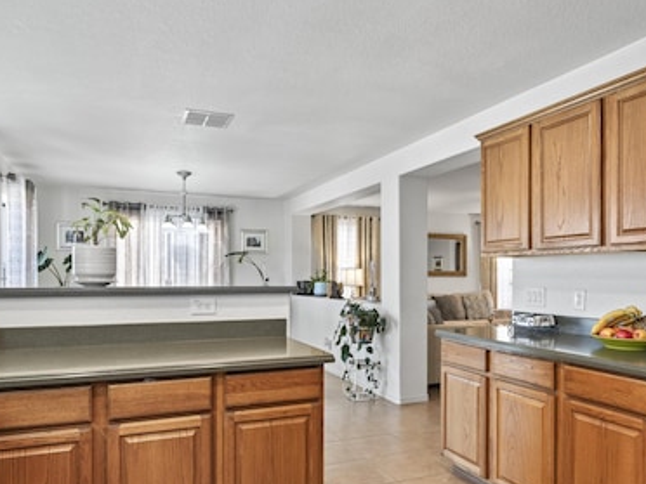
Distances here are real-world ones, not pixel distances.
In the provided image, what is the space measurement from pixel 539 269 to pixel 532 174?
0.72 meters

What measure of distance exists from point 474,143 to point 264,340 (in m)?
2.22

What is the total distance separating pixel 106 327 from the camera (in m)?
2.44

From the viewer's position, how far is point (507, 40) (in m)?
2.67

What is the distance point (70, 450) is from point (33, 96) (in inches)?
105

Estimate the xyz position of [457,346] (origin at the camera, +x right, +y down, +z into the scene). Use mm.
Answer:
(806, 624, 3073)

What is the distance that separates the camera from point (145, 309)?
2512 mm

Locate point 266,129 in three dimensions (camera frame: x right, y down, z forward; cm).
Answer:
(-46, -92, 438)

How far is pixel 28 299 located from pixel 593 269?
289 cm

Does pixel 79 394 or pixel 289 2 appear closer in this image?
pixel 79 394

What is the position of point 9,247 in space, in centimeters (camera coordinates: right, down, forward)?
(-308, 6, 526)

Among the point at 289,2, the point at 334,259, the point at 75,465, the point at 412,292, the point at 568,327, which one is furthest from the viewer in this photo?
the point at 334,259

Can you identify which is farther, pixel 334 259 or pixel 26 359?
pixel 334 259

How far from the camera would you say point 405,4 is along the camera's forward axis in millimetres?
2349

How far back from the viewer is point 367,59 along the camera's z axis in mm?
2948

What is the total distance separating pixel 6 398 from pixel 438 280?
776cm

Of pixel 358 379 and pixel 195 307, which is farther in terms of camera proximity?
pixel 358 379

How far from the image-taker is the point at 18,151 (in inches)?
204

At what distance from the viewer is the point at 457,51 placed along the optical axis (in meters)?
2.80

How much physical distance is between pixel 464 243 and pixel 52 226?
6.41 m

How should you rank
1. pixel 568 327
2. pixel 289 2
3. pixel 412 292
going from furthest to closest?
pixel 412 292 → pixel 568 327 → pixel 289 2

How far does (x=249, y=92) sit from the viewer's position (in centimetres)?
351

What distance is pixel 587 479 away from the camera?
219 cm
